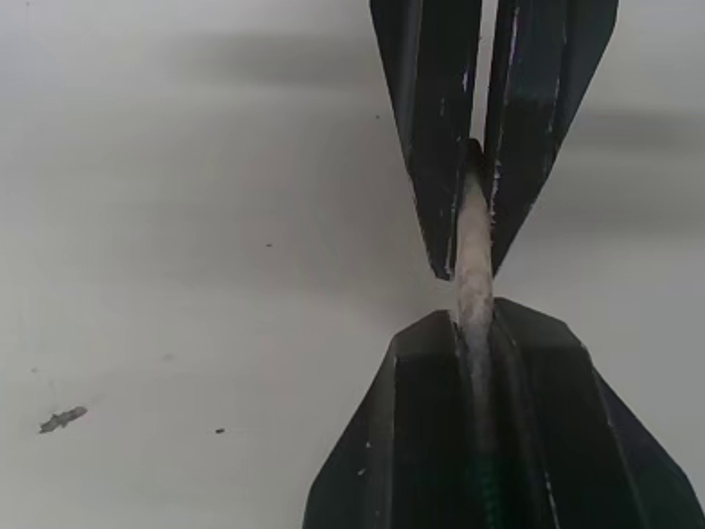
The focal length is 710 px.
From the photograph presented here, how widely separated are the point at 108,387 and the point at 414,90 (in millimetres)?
69

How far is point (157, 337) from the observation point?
0.124 meters

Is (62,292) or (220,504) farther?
(62,292)

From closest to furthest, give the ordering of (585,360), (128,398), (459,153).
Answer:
(585,360) → (459,153) → (128,398)

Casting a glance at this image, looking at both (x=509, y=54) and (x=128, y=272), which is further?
(x=128, y=272)

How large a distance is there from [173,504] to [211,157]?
0.238 ft

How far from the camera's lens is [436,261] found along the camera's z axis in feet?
0.326

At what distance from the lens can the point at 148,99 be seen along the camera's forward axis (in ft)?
0.536

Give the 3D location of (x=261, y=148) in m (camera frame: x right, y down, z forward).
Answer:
(-0.019, -0.024, 0.150)

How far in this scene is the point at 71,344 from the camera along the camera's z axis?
4.89 inches

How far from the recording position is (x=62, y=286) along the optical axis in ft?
0.434

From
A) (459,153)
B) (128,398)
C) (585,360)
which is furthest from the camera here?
(128,398)

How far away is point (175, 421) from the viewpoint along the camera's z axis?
0.114 m

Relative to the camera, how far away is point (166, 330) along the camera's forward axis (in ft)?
0.407

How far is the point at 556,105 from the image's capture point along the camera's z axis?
0.091 m

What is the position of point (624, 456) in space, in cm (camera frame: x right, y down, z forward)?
(2.5, 1.8, 6.4)

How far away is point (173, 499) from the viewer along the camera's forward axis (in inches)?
4.18

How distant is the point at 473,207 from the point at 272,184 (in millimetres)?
56

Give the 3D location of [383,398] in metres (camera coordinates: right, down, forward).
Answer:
(0.003, 0.014, 0.074)

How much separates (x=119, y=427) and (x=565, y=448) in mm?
76

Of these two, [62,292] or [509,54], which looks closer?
[509,54]

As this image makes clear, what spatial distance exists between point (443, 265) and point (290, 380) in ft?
0.111
